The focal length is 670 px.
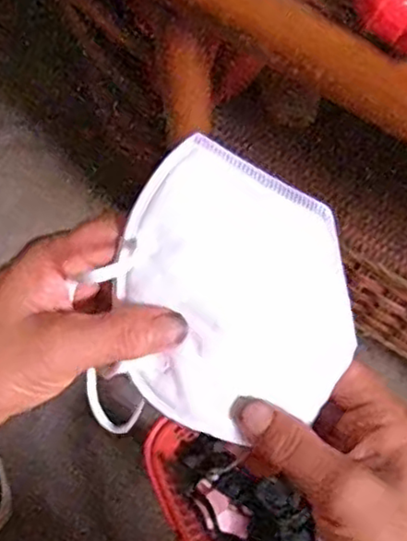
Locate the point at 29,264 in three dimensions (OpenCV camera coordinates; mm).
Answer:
(-72, -2, 278)

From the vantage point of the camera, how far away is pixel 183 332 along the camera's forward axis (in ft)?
0.939

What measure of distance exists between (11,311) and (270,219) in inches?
4.50

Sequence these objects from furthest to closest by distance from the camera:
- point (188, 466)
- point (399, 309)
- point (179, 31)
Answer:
point (188, 466), point (399, 309), point (179, 31)

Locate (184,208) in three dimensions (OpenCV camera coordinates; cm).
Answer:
(-0.8, -2.5, 28.0)

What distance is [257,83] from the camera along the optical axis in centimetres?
53.1

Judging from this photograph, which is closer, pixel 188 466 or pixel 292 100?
pixel 292 100

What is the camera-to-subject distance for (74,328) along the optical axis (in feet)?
0.894

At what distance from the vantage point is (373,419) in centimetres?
28.4

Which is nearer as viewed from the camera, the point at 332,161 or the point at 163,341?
the point at 163,341

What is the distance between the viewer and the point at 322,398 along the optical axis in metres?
0.296

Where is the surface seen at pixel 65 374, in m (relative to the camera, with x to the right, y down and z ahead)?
(-0.058, 0.044, 0.275)

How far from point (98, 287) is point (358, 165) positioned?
0.303m

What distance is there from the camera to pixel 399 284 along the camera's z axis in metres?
0.554

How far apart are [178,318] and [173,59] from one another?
1.044 feet

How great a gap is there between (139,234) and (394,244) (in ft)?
1.027

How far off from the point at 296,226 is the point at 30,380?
0.128m

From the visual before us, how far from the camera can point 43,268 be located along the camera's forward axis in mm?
278

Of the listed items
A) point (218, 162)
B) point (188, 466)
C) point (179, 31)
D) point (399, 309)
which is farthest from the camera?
point (188, 466)

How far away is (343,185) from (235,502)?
0.373m

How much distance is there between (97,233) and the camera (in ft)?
0.950

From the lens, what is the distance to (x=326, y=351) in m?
0.294

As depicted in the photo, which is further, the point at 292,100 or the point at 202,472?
the point at 202,472
